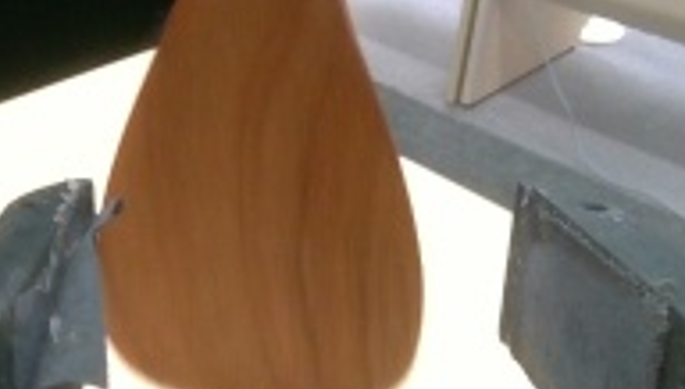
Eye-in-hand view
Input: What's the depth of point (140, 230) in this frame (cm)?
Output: ~16.2 cm
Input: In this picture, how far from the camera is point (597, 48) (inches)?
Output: ~94.2 in
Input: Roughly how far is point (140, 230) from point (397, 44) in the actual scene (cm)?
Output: ~221.6 cm
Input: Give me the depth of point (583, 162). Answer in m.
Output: ~1.894 m
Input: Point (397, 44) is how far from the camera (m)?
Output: ~2.323 m
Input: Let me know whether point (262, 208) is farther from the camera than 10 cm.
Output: Yes
